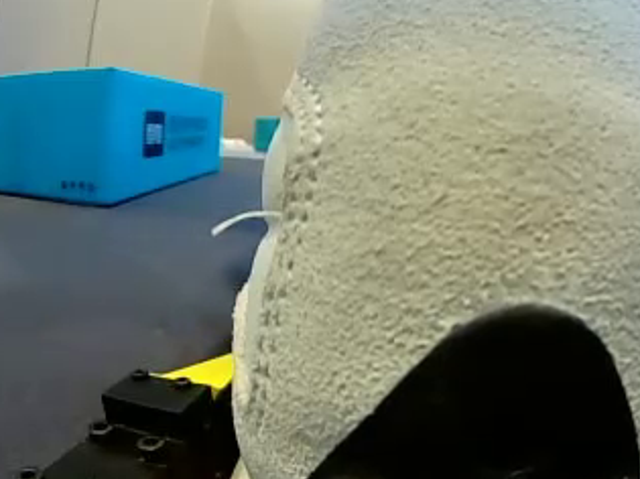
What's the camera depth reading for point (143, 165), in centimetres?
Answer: 48.0 cm
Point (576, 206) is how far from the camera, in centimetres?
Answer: 4.6 cm
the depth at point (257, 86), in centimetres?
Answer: 255.3 cm
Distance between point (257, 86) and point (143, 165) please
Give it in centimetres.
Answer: 225.1 cm
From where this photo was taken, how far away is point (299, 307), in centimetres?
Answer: 5.7 cm
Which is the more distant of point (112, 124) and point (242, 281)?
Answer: Point (112, 124)
